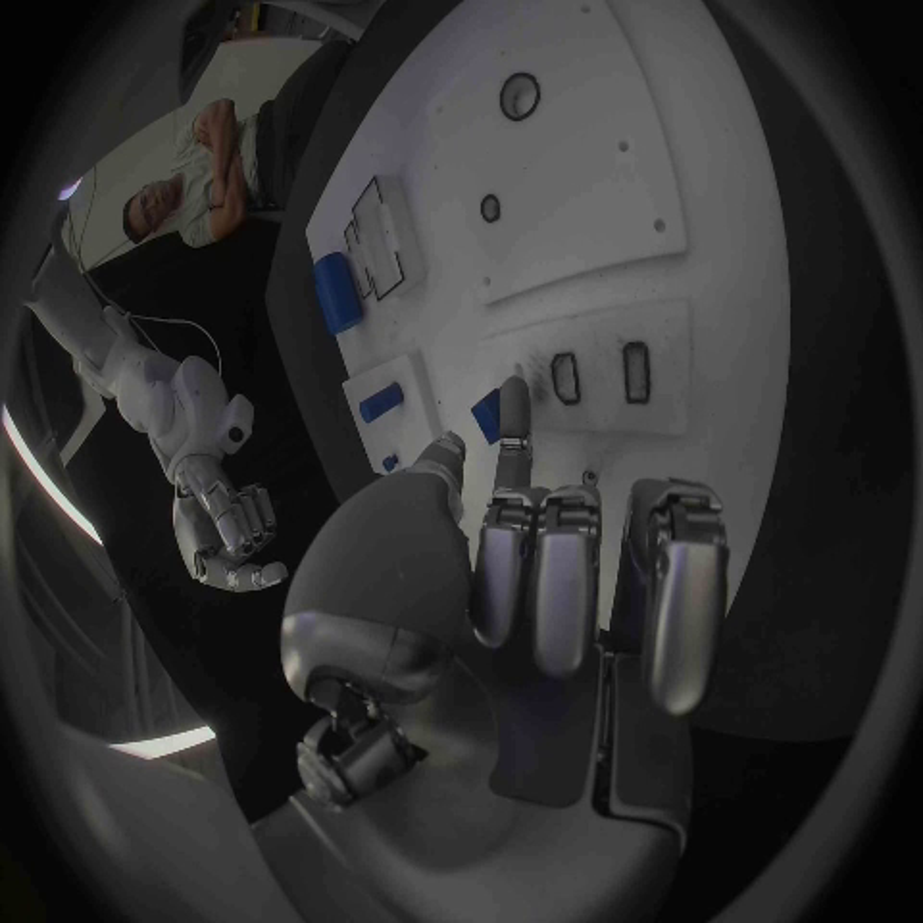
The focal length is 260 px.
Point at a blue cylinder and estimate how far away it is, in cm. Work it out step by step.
Location: (341, 306)
Endpoints: (325, 255), (347, 327)
Size in the image = √((347 - 325)² + (327 - 255)²) = 75 px
Actual size ≈ 6.0 cm
Depth = focal length × actual size / size in the image = 260 × 6.0 / 75 = 20.8 cm
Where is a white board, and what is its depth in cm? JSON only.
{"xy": [597, 341], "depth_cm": 10.9}
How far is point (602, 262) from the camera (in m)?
0.092
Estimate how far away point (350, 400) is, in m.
0.289
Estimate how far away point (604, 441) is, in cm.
13.6
